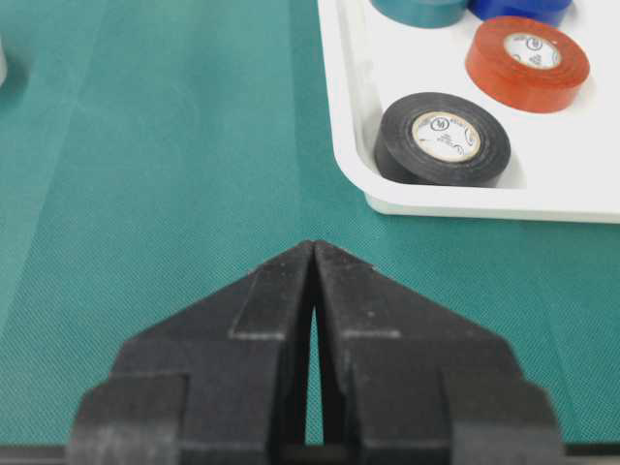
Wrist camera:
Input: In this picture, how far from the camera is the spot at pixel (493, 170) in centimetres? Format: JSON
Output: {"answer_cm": 31.3}
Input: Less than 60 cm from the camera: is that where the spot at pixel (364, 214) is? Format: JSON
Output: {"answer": true}
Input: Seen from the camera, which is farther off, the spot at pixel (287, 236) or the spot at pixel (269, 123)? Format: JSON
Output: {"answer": "spot at pixel (269, 123)"}
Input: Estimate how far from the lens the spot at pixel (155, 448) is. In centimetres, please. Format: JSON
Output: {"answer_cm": 6.5}
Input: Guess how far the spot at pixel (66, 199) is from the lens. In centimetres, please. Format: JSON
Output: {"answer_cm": 31.1}
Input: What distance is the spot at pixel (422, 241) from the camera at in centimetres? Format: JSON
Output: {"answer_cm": 31.5}
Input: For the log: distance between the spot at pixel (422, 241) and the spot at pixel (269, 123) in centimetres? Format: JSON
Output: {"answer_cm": 11.3}
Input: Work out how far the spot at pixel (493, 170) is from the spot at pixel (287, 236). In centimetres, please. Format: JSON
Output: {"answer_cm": 10.8}
